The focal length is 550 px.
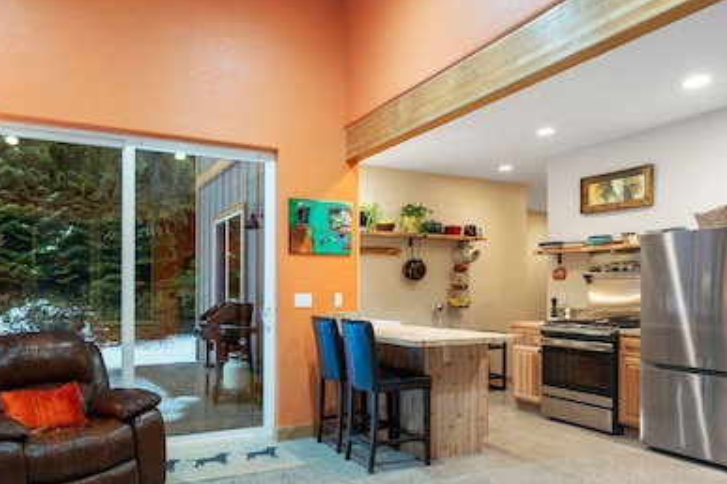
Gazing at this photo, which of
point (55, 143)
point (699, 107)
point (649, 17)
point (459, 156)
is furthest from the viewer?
point (459, 156)

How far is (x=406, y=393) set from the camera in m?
4.25

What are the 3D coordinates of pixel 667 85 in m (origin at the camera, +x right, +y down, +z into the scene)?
(2.14, -1.09, 4.09)

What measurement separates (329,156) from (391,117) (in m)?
0.76

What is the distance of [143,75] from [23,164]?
108 centimetres

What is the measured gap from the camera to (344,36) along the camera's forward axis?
5136mm

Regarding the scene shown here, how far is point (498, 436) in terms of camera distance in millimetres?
4593

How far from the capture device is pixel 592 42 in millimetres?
2968

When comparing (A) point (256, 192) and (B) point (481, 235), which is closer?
(A) point (256, 192)

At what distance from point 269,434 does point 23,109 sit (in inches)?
120

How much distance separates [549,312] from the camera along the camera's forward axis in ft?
20.2

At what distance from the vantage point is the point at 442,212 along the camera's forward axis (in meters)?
6.92

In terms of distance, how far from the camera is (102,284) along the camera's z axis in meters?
4.02

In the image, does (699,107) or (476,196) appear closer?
(699,107)

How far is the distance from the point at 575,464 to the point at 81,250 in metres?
3.90

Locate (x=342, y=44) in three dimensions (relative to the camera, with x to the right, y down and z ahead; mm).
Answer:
(-201, -1768, 5130)

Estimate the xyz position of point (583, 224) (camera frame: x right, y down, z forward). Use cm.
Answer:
(227, -16, 586)

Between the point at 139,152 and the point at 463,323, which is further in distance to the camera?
the point at 463,323

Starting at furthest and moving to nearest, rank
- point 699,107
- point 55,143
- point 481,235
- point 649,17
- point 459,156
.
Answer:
point 481,235, point 459,156, point 699,107, point 55,143, point 649,17

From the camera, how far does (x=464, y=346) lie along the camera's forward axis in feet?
13.5

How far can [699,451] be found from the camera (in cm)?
390

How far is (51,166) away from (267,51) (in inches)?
77.1

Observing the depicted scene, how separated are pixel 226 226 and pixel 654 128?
13.0ft
